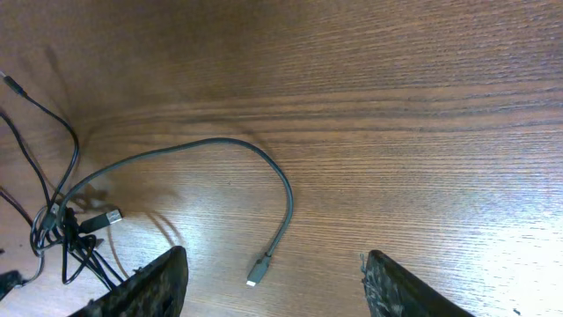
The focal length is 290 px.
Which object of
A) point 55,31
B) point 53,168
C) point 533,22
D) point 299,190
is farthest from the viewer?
point 53,168

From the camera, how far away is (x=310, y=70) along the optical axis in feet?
0.677

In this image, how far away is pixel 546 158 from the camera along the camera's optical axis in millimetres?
169

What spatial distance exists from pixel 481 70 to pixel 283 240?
0.189m

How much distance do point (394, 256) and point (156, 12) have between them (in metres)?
0.277

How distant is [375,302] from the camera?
86 mm

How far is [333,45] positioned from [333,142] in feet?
0.223

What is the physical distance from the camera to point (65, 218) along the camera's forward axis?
12.55 inches

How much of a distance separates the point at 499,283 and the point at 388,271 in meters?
0.180

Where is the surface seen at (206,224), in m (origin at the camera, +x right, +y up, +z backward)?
(-0.070, -0.064, -0.275)

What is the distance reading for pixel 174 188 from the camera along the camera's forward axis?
0.279 m

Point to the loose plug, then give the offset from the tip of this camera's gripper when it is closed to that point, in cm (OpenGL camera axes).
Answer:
[258, 270], offset (-1.9, -7.0, -17.0)

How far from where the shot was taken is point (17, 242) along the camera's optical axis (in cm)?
41.1

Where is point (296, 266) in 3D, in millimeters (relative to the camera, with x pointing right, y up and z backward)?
(16, -95, -251)

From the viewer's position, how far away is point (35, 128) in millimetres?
333

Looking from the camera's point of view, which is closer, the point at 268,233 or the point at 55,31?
the point at 268,233

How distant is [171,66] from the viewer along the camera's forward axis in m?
0.247

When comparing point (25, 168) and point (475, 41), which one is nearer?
point (475, 41)
